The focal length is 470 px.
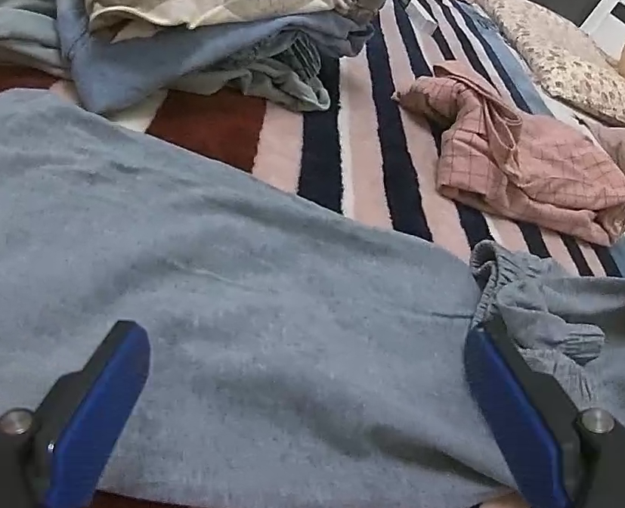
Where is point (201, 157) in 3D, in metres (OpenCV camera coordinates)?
(-0.065, -0.055, 0.261)

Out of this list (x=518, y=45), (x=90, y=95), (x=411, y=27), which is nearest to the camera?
(x=90, y=95)

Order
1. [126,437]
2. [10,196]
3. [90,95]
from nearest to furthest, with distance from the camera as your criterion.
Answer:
[126,437]
[10,196]
[90,95]

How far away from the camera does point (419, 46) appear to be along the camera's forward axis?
0.642m

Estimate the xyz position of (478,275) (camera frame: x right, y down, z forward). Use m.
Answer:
(0.102, 0.015, 0.273)

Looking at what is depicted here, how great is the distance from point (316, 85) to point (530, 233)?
23.1 cm

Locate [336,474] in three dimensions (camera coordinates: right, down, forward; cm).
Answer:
(0.9, 8.6, 16.7)

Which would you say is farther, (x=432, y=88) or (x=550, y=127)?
(x=550, y=127)

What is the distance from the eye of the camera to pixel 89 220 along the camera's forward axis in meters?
0.191

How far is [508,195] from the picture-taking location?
1.213ft

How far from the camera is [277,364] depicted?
0.597ft

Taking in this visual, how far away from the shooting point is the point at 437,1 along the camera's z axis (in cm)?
96.9

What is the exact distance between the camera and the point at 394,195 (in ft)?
1.100

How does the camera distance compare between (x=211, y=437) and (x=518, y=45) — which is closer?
(x=211, y=437)

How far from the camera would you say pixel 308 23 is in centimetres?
31.5

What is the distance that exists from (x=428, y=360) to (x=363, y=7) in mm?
299

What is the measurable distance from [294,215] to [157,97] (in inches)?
5.28

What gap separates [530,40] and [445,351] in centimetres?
91.3

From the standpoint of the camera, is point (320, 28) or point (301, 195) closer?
point (301, 195)

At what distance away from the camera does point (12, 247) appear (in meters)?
0.165

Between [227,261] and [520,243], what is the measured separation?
0.259 m

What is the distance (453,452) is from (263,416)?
0.083 meters

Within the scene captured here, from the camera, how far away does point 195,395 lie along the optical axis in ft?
0.539
